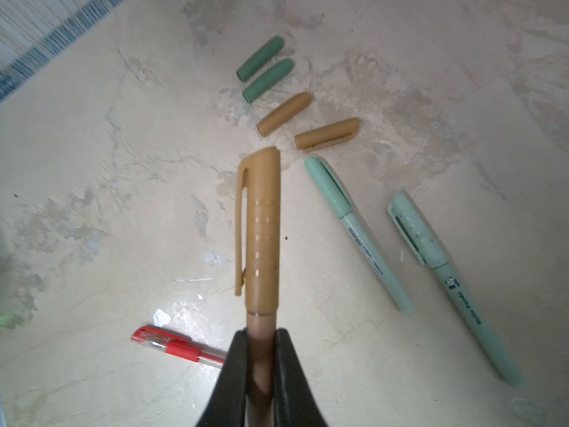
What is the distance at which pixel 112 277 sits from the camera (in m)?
0.224

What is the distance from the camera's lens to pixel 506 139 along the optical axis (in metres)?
0.216

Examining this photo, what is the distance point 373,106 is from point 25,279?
397mm

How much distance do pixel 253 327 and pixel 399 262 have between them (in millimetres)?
156

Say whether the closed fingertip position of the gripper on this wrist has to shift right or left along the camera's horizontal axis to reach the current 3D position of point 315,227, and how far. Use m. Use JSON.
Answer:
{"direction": "right", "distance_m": 0.037}

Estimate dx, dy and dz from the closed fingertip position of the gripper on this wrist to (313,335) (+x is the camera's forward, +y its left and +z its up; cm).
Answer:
(10.2, -3.2, -4.2)

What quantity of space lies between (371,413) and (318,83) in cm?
26.8

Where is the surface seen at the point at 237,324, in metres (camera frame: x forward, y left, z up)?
(0.203, 0.041, -0.088)

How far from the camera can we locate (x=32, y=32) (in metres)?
0.318

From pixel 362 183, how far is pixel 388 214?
3.3 centimetres

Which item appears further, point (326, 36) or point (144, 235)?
point (326, 36)

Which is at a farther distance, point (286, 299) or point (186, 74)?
point (186, 74)

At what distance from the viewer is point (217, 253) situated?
0.219m

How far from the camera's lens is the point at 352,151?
0.228 m

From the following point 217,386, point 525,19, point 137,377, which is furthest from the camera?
point 525,19

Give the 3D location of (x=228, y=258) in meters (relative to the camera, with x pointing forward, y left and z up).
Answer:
(0.217, 0.052, -0.038)

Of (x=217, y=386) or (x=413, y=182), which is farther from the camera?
(x=413, y=182)

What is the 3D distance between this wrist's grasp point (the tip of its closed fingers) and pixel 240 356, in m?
0.018

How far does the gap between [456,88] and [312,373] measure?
0.853ft

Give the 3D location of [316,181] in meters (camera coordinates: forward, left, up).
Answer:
(0.218, -0.027, 0.027)

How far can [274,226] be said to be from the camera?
0.088m

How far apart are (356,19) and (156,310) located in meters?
0.339

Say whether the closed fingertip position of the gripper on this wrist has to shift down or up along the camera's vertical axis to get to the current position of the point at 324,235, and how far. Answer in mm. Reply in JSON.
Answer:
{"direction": "up", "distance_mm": 31}

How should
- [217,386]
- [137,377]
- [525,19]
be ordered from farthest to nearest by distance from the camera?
1. [525,19]
2. [137,377]
3. [217,386]

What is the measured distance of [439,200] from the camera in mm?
211

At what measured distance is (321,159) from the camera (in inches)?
8.90

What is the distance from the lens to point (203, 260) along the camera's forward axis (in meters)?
0.219
